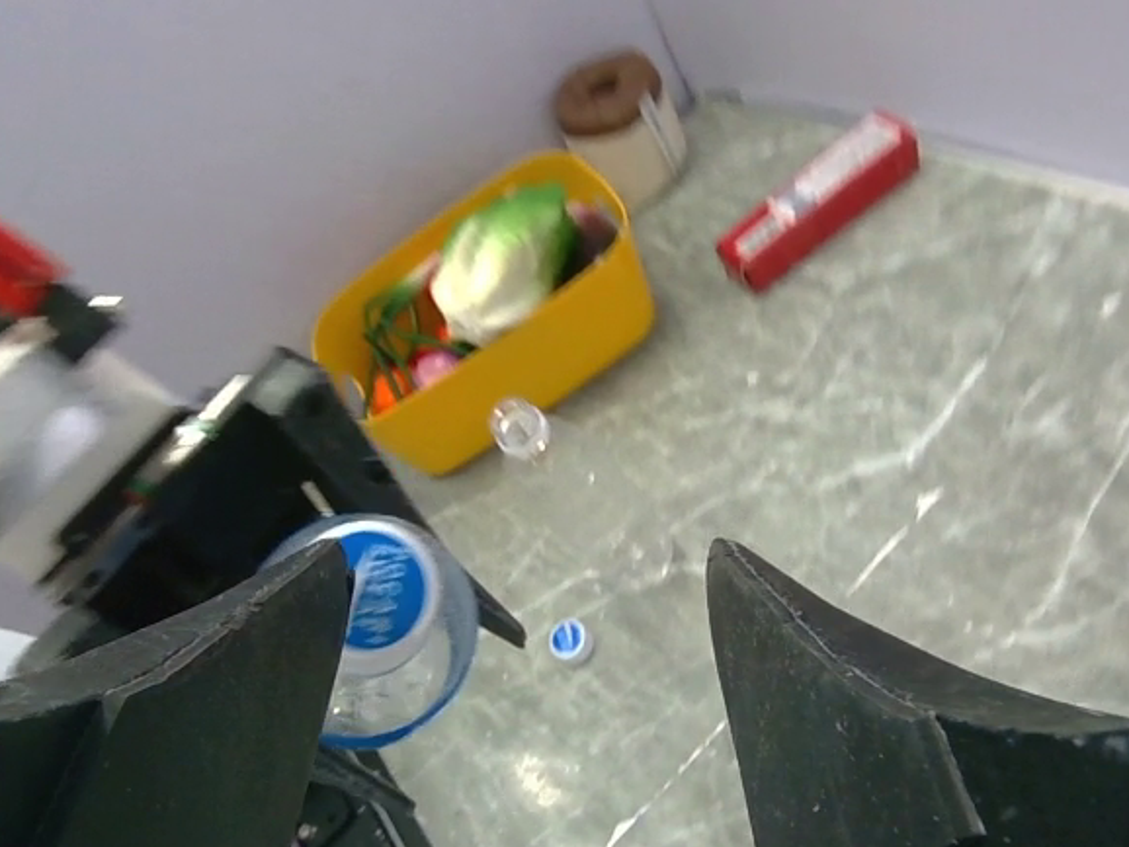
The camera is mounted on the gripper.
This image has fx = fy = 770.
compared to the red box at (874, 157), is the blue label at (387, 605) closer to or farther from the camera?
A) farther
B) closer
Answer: B
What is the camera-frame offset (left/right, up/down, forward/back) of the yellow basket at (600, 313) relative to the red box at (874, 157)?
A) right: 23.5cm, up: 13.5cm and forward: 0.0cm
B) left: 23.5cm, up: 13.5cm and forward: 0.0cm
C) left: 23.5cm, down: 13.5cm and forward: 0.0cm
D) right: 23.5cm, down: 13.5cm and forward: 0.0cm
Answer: C
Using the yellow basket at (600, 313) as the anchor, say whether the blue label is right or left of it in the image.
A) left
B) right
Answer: A
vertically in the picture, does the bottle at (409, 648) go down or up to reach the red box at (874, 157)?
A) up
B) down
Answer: A
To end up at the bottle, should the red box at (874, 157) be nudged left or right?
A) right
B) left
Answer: B
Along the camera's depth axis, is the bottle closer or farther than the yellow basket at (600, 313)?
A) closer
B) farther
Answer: A
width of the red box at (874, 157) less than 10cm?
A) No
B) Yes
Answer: B
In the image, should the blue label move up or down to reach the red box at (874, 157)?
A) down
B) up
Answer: B
